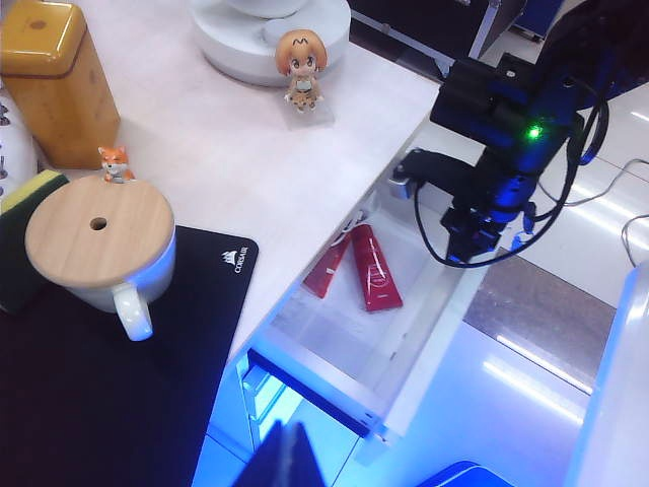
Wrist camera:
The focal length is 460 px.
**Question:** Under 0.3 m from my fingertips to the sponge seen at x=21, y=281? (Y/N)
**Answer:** N

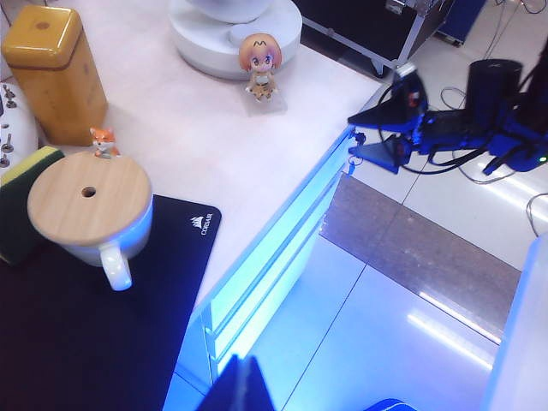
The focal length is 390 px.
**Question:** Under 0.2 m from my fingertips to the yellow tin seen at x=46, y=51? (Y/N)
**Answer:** N

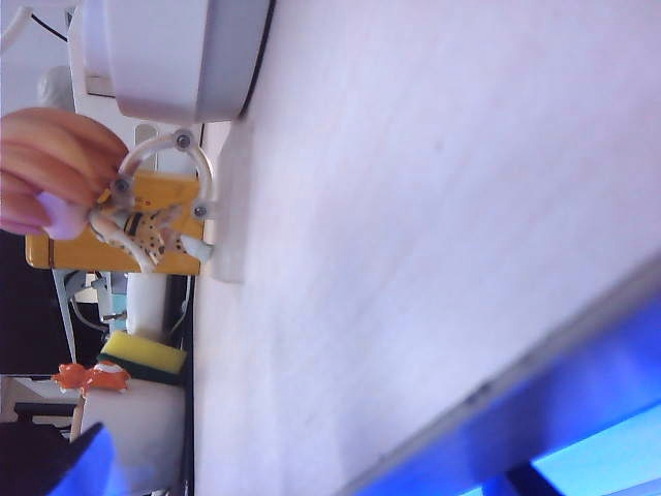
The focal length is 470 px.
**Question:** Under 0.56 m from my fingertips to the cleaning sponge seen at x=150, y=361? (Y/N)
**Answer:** Y

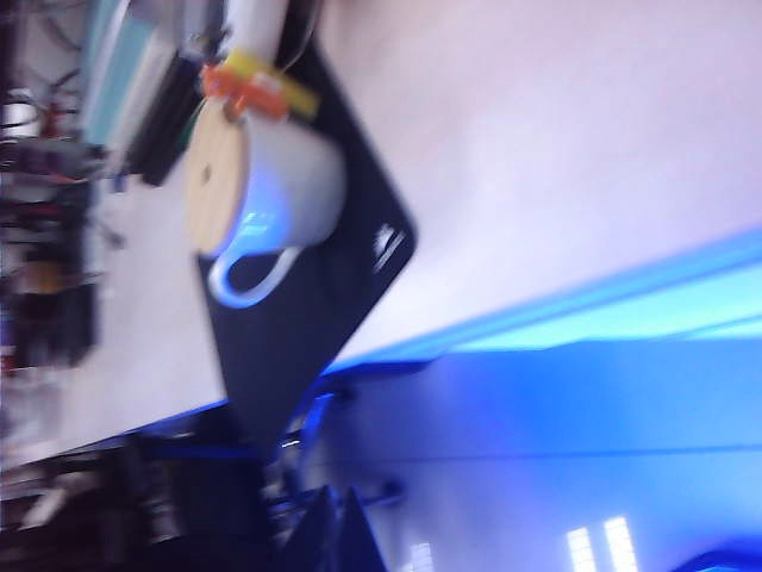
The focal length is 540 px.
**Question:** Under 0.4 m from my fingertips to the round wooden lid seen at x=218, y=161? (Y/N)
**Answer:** Y

